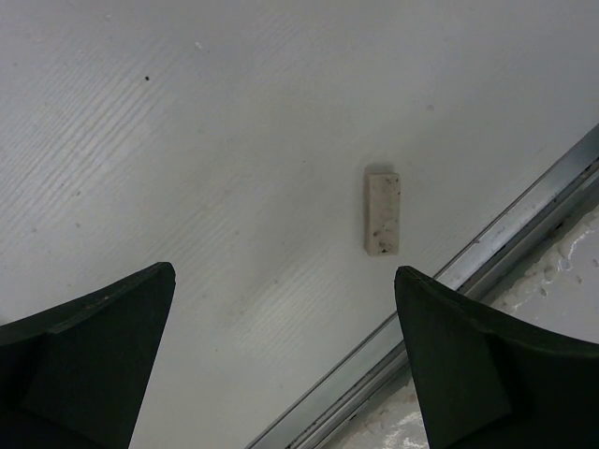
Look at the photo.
The estimated width of the beige eraser @ (383, 213) is 0.9 in.
The estimate for the length of the beige eraser @ (383, 213) is 2.2 in.
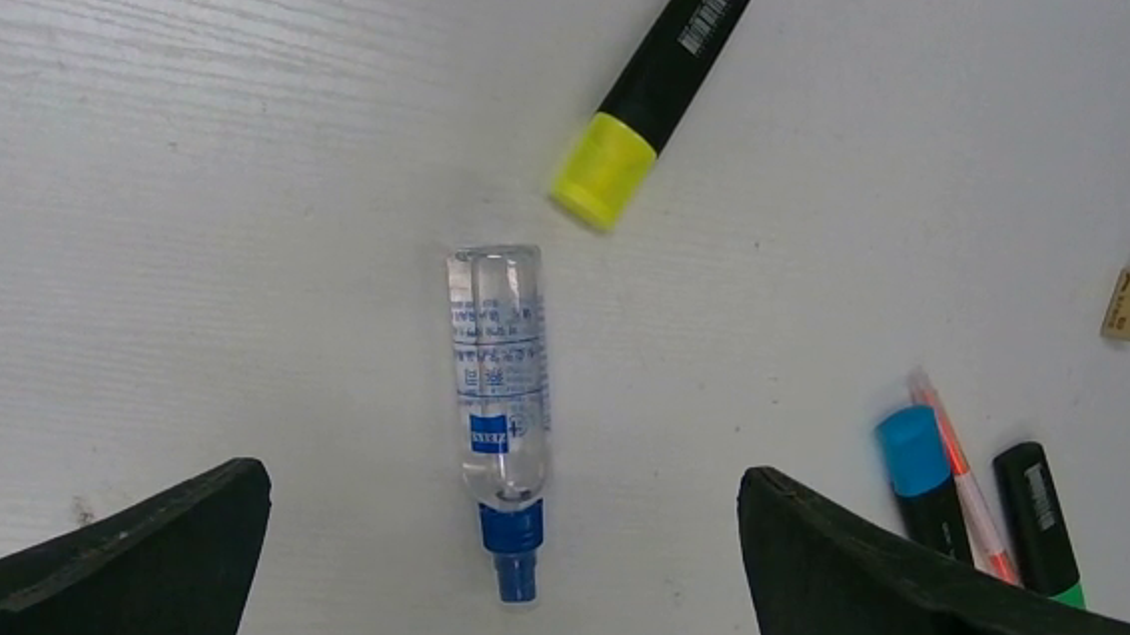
The estimated width of the tube @ (498, 398) is 1.2 in.
The estimate for the length of the tube @ (498, 398) is 5.0 in.
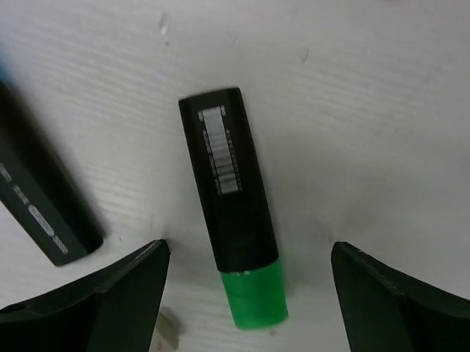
The estimated width of the green-capped black highlighter @ (234, 224) is 1.0 in.
The estimate for the length of the green-capped black highlighter @ (234, 224) is 4.0 in.
